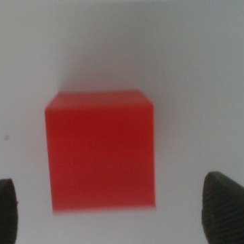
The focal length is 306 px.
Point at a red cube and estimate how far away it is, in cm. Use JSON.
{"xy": [100, 150], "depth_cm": 14.0}
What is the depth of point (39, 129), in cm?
19.1
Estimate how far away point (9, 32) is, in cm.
18.2
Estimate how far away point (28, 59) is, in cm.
18.5
